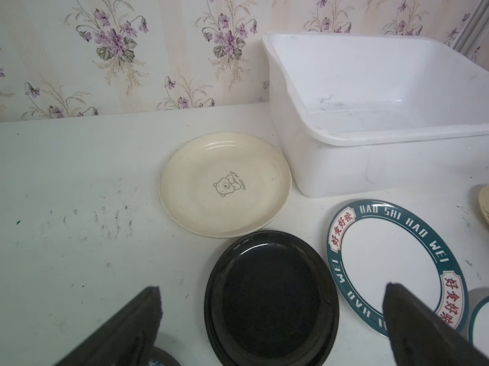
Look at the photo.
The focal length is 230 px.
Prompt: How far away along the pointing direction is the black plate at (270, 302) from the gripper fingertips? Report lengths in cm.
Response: 11 cm.

